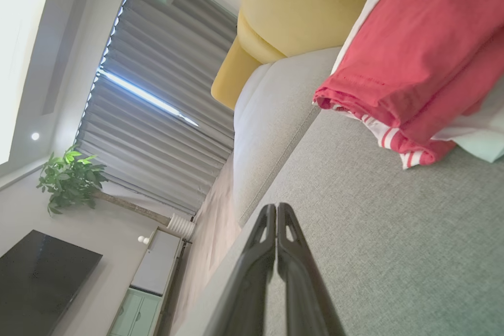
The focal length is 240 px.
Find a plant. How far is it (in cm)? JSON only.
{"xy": [71, 178], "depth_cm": 282.3}
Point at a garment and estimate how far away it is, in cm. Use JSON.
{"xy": [416, 79], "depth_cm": 13.0}
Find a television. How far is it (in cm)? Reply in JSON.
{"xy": [19, 286], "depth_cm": 194.3}
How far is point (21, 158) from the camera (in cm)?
293.3
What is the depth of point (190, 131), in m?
3.637
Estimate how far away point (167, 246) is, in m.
2.884
